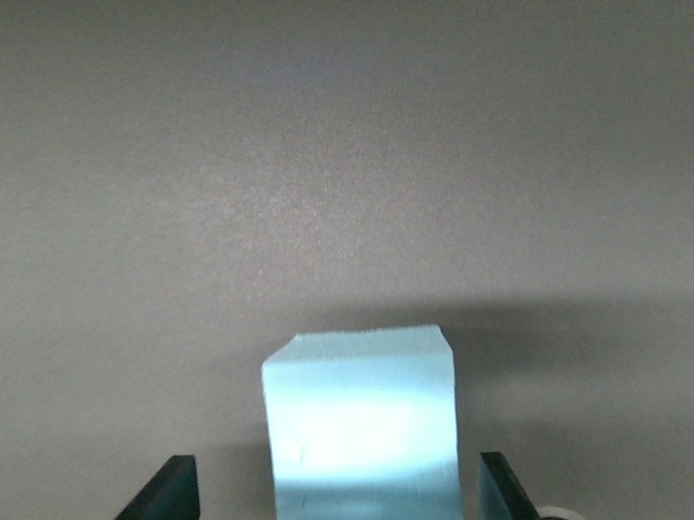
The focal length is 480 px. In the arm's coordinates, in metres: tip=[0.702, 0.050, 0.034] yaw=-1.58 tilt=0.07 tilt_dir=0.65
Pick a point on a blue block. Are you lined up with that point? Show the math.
Blue block: pixel (364, 443)
Where the gripper would land: (339, 485)
Offset right in the picture ≈ 0.010 m
Offset up in the picture ≈ 0.023 m
Picture right, in the arm's axes = (cos(yaw), sin(yaw)) = (cos(-1.58), sin(-1.58)) = (-0.009, -1.000)
Picture up, in the arm's axes = (-sin(yaw), cos(yaw)) = (1.000, -0.009)
Move = offset right · picture right + offset up · picture up = 0.010 · (-0.009, -1.000) + 0.023 · (1.000, -0.009) = (0.023, -0.010) m
Target = tip + move = (0.702, 0.050) + (0.023, -0.010) = (0.725, 0.040) m
Distance to move = √(0.023² + (-0.010)²) = 0.025 m
Lined up (within 0.02 m)? 0.025 ≥ 0.02, so no
